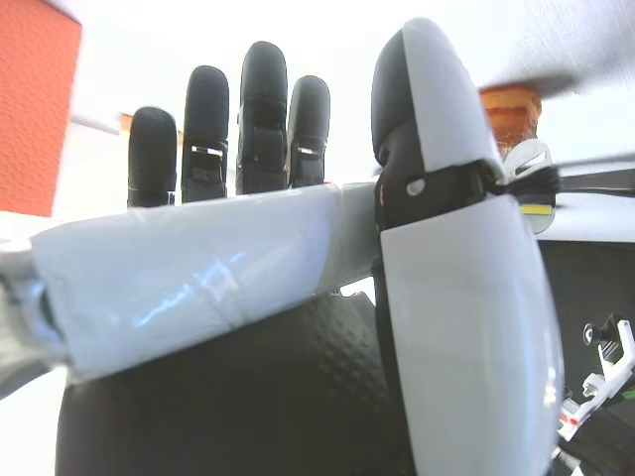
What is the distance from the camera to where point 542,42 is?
0.13m

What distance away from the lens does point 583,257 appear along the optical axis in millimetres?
536

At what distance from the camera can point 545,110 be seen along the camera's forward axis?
0.17 metres

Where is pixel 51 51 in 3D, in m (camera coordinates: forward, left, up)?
(0.146, 0.133, 0.102)

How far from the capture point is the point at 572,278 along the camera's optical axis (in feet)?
1.79

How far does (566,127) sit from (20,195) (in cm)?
30.4

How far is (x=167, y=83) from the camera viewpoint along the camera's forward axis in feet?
0.70

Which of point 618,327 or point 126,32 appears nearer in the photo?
point 126,32

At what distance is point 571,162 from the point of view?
228mm

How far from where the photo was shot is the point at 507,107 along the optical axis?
0.528ft

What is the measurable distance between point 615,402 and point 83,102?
1.782 feet

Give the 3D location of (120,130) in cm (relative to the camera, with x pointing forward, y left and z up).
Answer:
(31.1, 20.1, 12.7)

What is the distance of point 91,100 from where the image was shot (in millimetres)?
250

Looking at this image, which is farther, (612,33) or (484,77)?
(484,77)

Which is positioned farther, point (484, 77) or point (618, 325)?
point (618, 325)

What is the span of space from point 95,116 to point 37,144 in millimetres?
166

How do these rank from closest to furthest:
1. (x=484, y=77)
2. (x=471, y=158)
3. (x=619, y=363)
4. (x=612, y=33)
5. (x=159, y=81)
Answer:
(x=471, y=158) → (x=612, y=33) → (x=484, y=77) → (x=159, y=81) → (x=619, y=363)

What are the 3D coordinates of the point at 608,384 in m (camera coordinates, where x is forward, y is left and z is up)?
(0.279, -0.272, -0.121)

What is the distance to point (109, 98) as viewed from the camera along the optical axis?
0.802 ft

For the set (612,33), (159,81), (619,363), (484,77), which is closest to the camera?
(612,33)

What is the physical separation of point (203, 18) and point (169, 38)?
0.102 feet

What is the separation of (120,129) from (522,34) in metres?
0.34

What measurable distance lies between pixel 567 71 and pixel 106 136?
0.39 m
